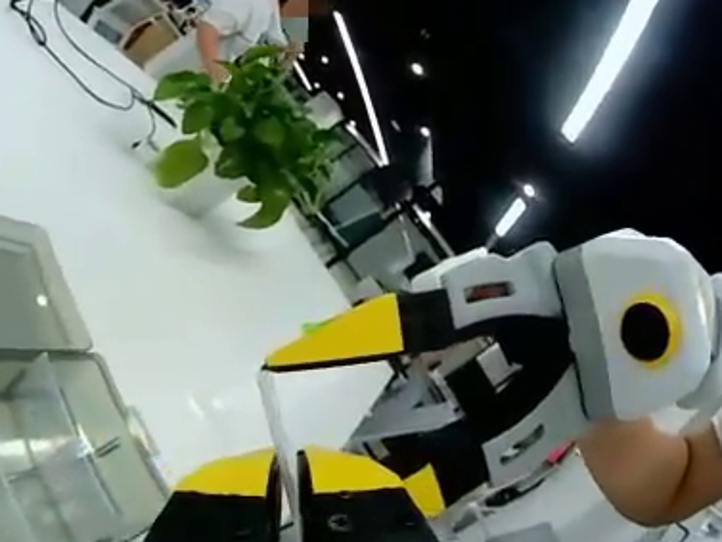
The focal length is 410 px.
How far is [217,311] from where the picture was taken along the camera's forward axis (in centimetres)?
54.4

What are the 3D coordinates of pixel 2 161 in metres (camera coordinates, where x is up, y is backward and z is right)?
(0.108, -0.260, -0.332)

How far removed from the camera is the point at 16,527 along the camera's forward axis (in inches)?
4.66

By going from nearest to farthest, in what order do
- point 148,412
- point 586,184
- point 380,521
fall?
1. point 380,521
2. point 148,412
3. point 586,184

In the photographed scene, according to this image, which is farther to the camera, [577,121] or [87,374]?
[577,121]

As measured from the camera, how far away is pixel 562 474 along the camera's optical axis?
2.385 metres

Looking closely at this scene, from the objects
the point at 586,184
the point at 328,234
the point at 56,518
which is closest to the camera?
the point at 56,518

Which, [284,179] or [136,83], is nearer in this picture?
[284,179]

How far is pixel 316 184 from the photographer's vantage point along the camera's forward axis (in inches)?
27.19

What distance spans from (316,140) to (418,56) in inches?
168.56

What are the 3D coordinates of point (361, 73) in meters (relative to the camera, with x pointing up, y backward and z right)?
(2.717, -5.144, 0.088)

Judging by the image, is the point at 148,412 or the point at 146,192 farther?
the point at 146,192

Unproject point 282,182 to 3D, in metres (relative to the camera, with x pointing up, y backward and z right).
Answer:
(0.144, -0.637, -0.125)

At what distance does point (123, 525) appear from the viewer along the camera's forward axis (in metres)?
0.157

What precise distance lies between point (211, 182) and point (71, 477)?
54.8 centimetres

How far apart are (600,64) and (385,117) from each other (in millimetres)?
4136

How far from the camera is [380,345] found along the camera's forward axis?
0.134 m

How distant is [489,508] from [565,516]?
2.372 feet

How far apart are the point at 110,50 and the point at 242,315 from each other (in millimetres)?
837

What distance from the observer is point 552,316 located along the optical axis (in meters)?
0.162

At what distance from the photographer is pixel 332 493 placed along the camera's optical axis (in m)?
0.078

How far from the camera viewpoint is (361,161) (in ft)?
18.124

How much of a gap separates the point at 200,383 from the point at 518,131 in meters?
4.115
